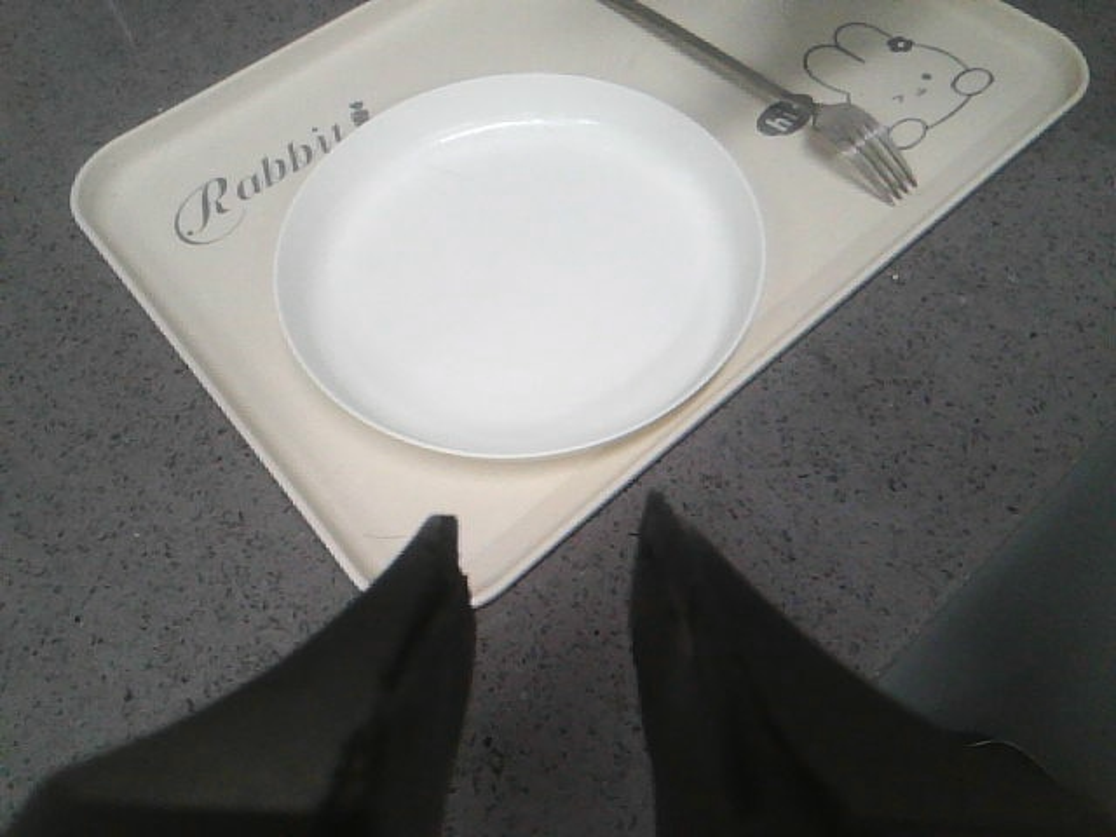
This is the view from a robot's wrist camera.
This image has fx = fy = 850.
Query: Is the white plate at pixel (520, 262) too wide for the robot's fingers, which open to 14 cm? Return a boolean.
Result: true
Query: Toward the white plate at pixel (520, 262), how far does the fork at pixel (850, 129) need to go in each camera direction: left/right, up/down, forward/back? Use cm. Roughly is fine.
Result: 14 to the left, then 6 down, then 3 back
